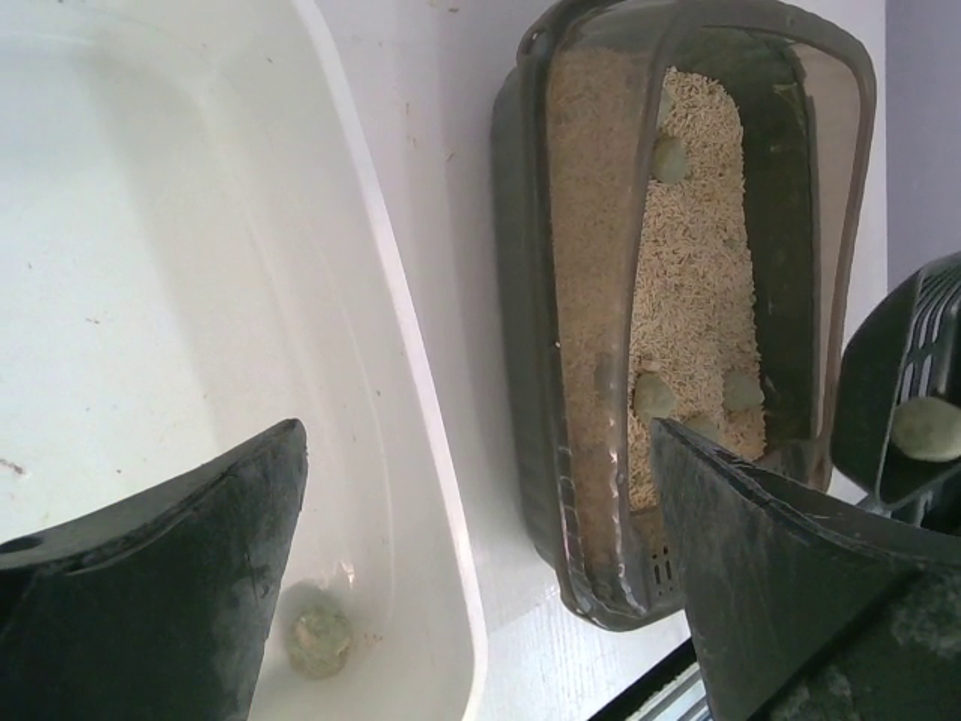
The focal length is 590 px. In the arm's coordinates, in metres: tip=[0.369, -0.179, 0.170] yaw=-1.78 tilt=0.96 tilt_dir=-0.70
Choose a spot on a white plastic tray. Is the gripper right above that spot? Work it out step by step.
White plastic tray: pixel (204, 289)
Where the gripper would land: (299, 383)
Offset right in the image ~ -0.040 m
Offset up in the image ~ 0.044 m
Image right, in the arm's axes = (cos(yaw), sin(yaw)) = (cos(-1.78), sin(-1.78)) = (-0.208, -0.978)
Image up, in the arm's axes = (-sin(yaw), cos(yaw)) = (0.978, -0.208)
Move = offset right * image right + offset up * image up = -0.040 * (-0.208, -0.978) + 0.044 * (0.978, -0.208) = (0.051, 0.030) m
Target = tip + move = (0.369, -0.179) + (0.051, 0.030) = (0.420, -0.149) m
Length of the move = sqrt(0.051**2 + 0.030**2) = 0.059 m
Lined up (within 0.02 m)? 0.059 >= 0.02, so no
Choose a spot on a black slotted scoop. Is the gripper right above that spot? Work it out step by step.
Black slotted scoop: pixel (903, 356)
Where the gripper would land: (299, 383)
Offset right in the image ~ 0.186 m
Offset up in the image ~ 0.014 m
Image right, in the arm's axes = (cos(yaw), sin(yaw)) = (cos(-1.78), sin(-1.78)) = (-0.208, -0.978)
Image up, in the arm's axes = (-sin(yaw), cos(yaw)) = (0.978, -0.208)
Move = offset right * image right + offset up * image up = 0.186 * (-0.208, -0.978) + 0.014 * (0.978, -0.208) = (-0.025, -0.185) m
Target = tip + move = (0.369, -0.179) + (-0.025, -0.185) = (0.344, -0.364) m
Length of the move = sqrt((-0.025)**2 + (-0.185)**2) = 0.187 m
Lined up (within 0.02 m)? 0.187 >= 0.02, so no
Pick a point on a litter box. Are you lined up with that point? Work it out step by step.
Litter box: pixel (799, 78)
Where the gripper would land: (299, 383)
Offset right in the image ~ 0.315 m
Offset up in the image ~ 0.190 m
Image right, in the arm's axes = (cos(yaw), sin(yaw)) = (cos(-1.78), sin(-1.78)) = (-0.208, -0.978)
Image up, in the arm's axes = (-sin(yaw), cos(yaw)) = (0.978, -0.208)
Move = offset right * image right + offset up * image up = 0.315 * (-0.208, -0.978) + 0.190 * (0.978, -0.208) = (0.120, -0.348) m
Target = tip + move = (0.369, -0.179) + (0.120, -0.348) = (0.489, -0.527) m
Length of the move = sqrt(0.120**2 + (-0.348)**2) = 0.368 m
Lined up (within 0.02 m)? 0.368 >= 0.02, so no
